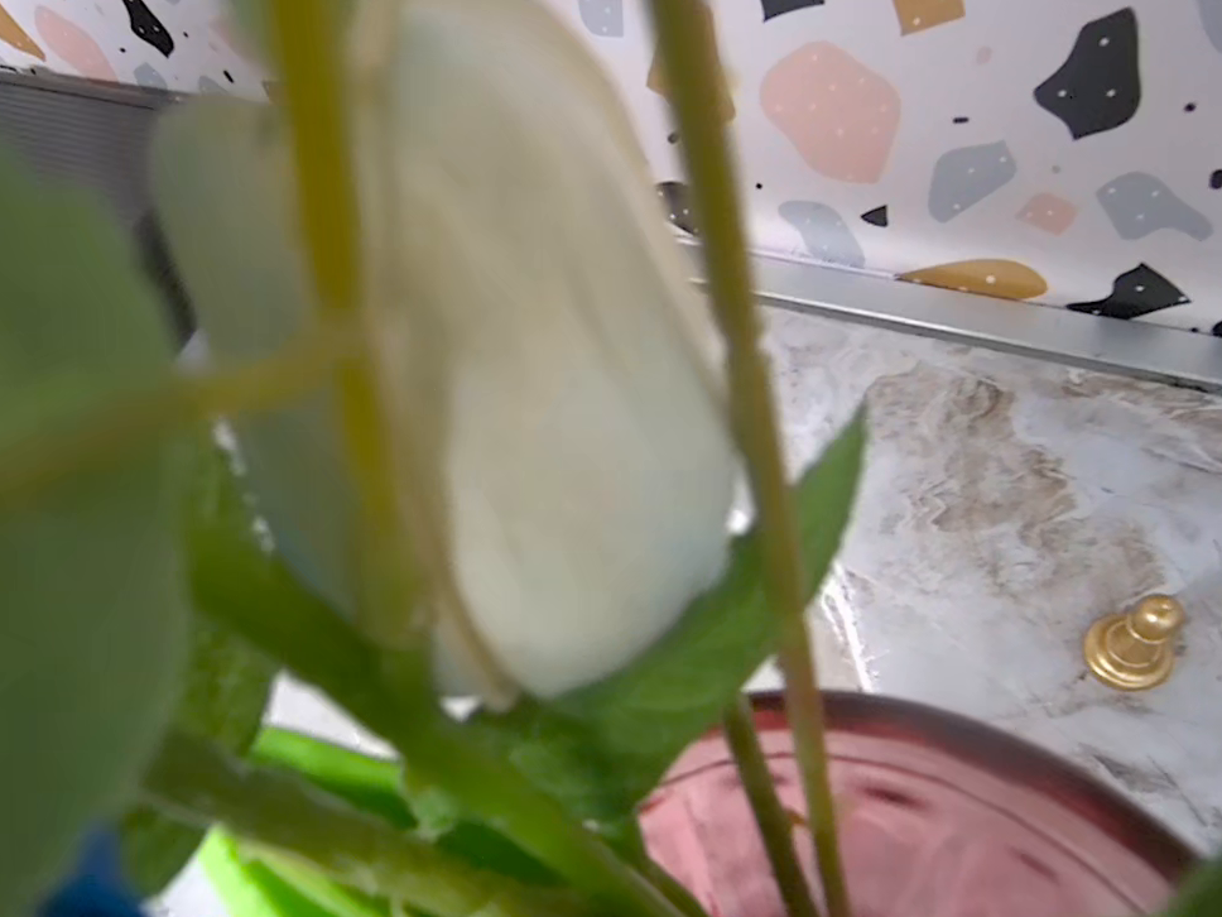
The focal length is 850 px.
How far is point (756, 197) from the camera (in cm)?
40.5
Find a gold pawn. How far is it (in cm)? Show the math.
Pixel: (1131, 641)
Endpoints: (1090, 670), (1184, 625)
Apparent size = sqrt((1184 - 1090)^2 + (670 - 625)^2) = 104 px
Physical size ≈ 3.5 cm
Depth = focal length * physical size / apparent size = 850 * 3.5 / 104 = 28.6 cm
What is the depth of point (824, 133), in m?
0.360
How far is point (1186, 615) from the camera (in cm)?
28.8
